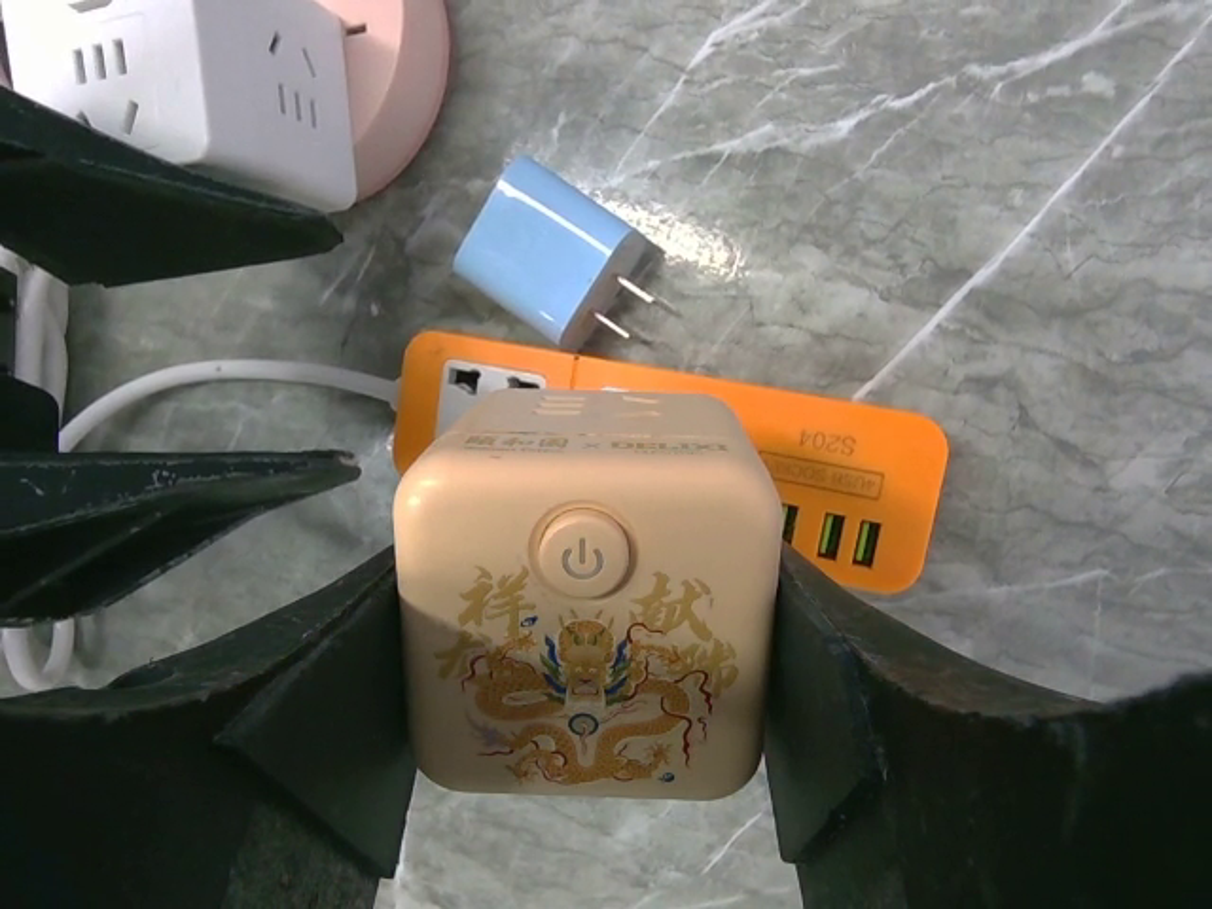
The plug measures fifty-four millimetres across.
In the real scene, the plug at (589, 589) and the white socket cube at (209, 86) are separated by one hundred fifty-seven millimetres, point to point.
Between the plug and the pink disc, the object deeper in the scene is the pink disc.
